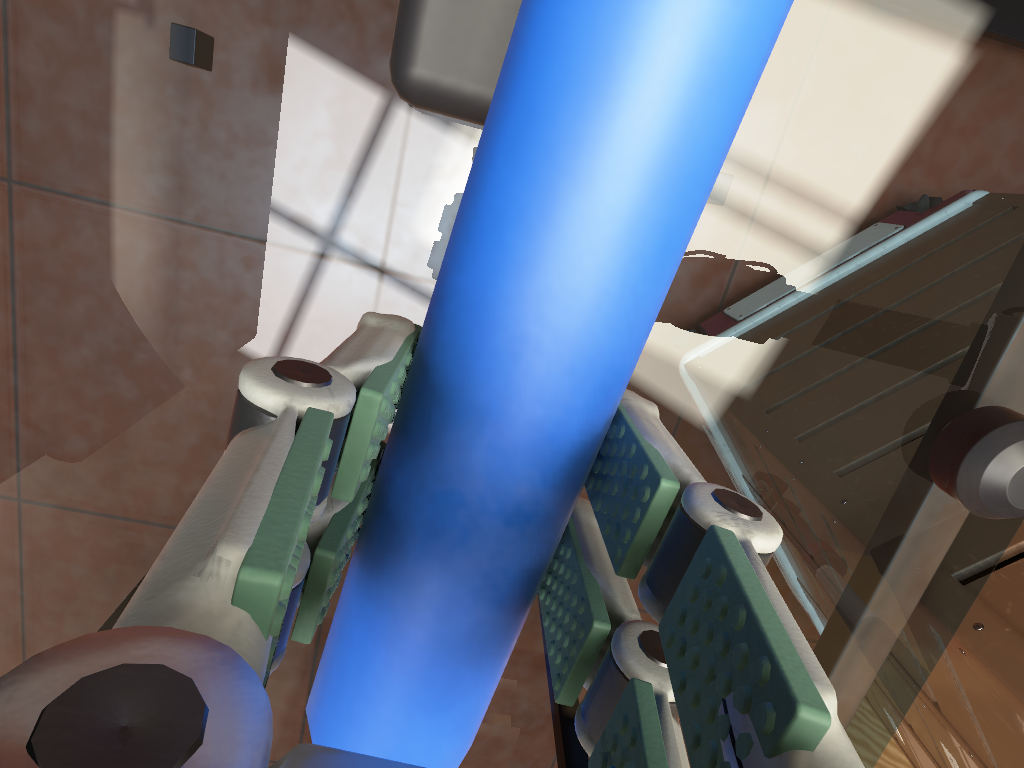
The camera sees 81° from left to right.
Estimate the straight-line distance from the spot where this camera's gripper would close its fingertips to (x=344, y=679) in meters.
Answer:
0.053

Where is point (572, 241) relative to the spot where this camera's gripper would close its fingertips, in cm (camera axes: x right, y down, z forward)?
(1.6, -4.5, -3.2)

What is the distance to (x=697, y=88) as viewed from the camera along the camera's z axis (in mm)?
90

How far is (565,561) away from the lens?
5.08 inches

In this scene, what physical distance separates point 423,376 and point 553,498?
0.034m

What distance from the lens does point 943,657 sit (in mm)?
454

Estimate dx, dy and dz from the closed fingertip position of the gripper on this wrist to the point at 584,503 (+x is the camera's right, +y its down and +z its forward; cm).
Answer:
(2.4, 0.7, 1.7)

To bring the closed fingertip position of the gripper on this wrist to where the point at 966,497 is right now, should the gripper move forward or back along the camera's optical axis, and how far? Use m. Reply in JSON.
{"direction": "forward", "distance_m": 0.184}

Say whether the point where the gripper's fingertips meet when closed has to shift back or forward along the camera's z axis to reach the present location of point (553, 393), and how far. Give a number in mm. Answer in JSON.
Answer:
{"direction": "back", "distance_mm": 23}

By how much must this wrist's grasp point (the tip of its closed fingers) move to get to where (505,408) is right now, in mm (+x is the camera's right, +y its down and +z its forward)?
(6, -17, -23)

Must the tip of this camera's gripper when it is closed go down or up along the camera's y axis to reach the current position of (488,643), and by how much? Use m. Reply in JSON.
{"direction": "down", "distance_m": 0.033}

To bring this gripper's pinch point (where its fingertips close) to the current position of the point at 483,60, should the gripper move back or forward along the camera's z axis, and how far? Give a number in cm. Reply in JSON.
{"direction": "forward", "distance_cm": 10.4}

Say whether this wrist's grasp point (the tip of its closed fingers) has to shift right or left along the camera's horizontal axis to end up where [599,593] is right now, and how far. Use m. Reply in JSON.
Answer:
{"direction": "right", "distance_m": 0.024}

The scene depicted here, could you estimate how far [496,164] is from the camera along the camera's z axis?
0.324ft

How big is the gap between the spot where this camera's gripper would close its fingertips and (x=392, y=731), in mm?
57

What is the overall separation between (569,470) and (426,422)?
0.029m

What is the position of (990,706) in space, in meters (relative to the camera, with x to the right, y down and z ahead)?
(0.329, 0.222, 0.409)

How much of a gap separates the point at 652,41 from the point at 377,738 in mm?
143

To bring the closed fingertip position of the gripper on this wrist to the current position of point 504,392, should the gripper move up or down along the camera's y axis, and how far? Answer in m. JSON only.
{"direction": "up", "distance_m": 0.020}

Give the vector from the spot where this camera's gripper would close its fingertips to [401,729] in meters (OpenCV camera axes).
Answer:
(-0.017, 0.053, 0.001)
